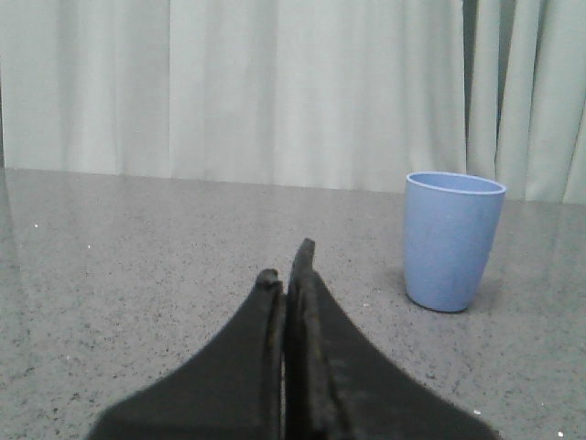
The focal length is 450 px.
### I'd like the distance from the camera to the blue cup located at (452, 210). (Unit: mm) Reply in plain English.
In camera coordinates, the blue cup located at (452, 210) has a depth of 344 mm.

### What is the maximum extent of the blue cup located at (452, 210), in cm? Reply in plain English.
At full length, the blue cup located at (452, 210) measures close to 12.1 cm.

